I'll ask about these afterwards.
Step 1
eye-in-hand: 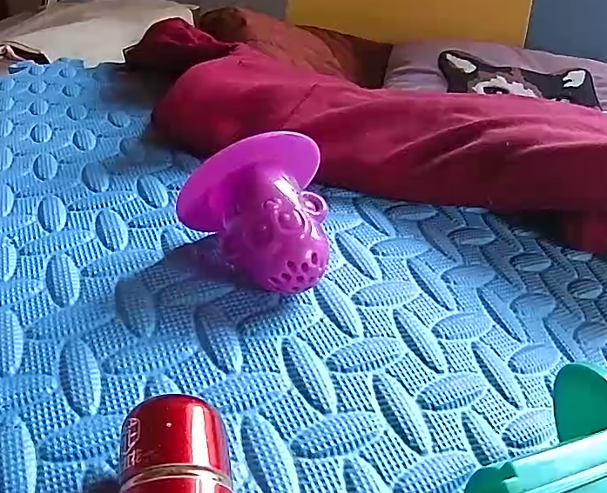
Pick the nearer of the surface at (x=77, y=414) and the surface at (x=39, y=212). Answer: The closer one is the surface at (x=77, y=414).
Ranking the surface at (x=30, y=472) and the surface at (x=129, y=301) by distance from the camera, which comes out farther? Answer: The surface at (x=129, y=301) is the farther one.
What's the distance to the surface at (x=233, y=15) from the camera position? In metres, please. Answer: Its depth is about 0.526m.
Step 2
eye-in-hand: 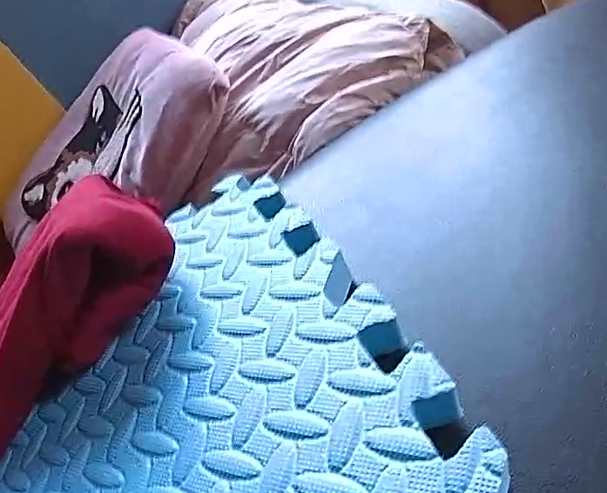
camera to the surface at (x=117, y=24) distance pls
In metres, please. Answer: Its depth is about 0.775m.
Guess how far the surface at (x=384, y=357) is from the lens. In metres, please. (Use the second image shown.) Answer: I'd say 0.225m.
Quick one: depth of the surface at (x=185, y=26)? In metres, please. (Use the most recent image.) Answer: Maybe 0.771m.
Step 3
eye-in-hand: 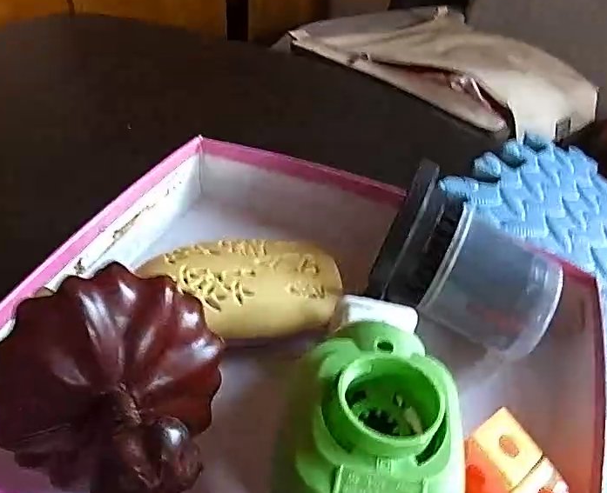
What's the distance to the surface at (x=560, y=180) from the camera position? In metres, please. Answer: That's 0.339m.
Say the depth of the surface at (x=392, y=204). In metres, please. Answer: Roughly 0.225m from the viewpoint.
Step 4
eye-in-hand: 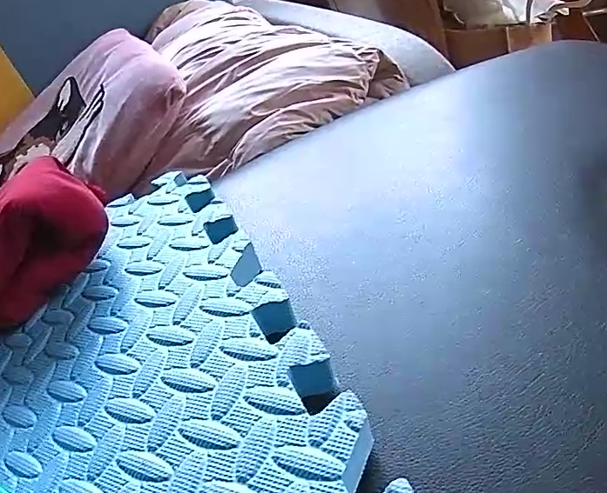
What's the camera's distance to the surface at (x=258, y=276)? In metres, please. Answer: Estimated at 0.284m.
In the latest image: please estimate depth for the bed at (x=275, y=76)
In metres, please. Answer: I'd say 0.495m.
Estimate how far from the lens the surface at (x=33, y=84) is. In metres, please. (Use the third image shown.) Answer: 0.441m, roughly.
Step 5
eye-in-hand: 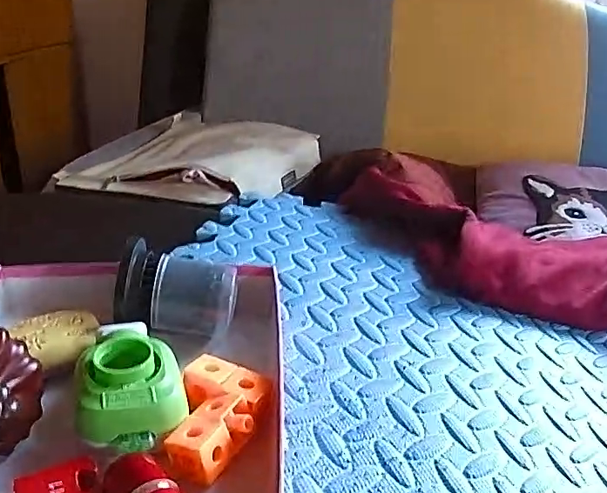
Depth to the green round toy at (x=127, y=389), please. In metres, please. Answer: I'd say 0.207m.
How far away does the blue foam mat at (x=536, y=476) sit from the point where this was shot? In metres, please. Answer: It's about 0.236m away.
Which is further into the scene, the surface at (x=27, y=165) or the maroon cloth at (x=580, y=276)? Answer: Farther: the surface at (x=27, y=165)
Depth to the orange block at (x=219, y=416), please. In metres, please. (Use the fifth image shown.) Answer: Estimated at 0.216m.
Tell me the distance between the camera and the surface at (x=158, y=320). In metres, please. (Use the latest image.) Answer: It's about 0.282m away.
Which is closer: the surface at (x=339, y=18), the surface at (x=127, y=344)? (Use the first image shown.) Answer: The surface at (x=127, y=344).
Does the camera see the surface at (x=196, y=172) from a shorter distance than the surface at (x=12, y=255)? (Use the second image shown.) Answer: yes
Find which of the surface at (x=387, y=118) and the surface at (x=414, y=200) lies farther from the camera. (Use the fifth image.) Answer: The surface at (x=387, y=118) is farther.
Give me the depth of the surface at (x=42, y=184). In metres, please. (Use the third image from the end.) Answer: Depth: 0.293m.
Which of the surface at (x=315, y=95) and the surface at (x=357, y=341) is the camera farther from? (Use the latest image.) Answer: That's the surface at (x=315, y=95).
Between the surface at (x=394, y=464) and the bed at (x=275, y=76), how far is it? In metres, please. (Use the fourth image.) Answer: It comes to 0.394m.
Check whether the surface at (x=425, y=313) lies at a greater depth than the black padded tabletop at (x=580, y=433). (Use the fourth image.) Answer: yes
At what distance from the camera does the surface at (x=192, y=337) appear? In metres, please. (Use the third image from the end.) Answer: The depth is 0.131m.
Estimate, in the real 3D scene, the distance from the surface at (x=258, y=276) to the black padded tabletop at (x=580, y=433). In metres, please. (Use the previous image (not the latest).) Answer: Roughly 0.177m.
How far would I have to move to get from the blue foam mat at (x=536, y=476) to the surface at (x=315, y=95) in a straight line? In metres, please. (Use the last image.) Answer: roughly 0.902m
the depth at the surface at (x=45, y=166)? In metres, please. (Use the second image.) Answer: The depth is 0.687m.
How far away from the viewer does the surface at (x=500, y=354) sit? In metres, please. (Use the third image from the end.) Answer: Depth: 0.181m.
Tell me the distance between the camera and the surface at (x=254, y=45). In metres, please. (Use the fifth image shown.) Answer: Roughly 1.054m.
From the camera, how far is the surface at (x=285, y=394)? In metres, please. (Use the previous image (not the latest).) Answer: I'd say 0.219m.
